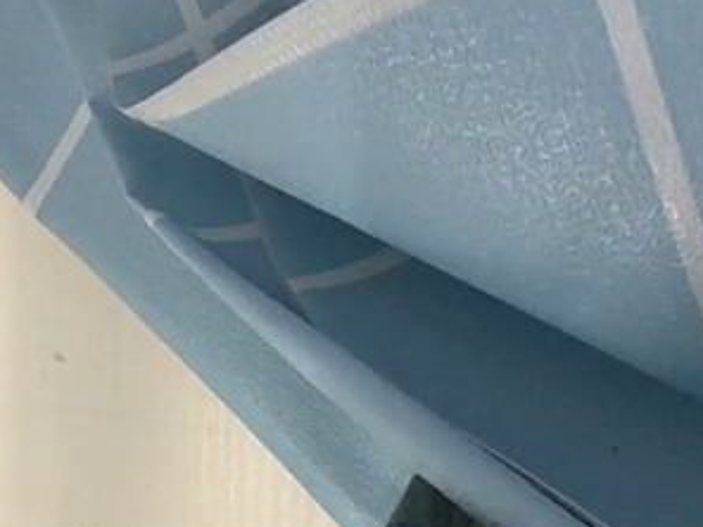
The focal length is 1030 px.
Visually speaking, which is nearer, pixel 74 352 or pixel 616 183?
pixel 616 183

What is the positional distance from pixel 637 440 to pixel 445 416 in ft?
0.085

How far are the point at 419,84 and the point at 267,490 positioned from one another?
0.254ft

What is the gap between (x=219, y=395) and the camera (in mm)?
173

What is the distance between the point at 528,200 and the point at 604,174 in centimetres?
1.1

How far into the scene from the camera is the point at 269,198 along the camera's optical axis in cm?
16.3

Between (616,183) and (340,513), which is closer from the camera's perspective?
(616,183)

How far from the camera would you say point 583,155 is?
0.399 ft

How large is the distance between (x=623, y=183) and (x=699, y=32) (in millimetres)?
19

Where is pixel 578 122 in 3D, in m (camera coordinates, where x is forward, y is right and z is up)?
(0.121, 0.027, 0.016)

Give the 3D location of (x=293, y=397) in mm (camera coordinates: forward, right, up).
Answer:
(163, -9, -21)

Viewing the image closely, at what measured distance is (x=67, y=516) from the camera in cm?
20.6

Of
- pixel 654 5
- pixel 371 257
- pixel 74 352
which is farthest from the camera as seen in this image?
pixel 74 352

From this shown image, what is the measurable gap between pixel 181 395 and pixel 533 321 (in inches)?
2.61

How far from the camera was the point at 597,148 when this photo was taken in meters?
0.120

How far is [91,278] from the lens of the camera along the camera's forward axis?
0.185 meters

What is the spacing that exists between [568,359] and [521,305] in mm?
10

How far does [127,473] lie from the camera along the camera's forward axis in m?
0.193

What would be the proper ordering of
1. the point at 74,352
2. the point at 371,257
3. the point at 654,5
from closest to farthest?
the point at 654,5 < the point at 371,257 < the point at 74,352

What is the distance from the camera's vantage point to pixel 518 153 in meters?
0.126

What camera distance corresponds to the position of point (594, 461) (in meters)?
0.129

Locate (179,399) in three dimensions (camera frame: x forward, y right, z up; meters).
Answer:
(0.180, -0.029, -0.024)
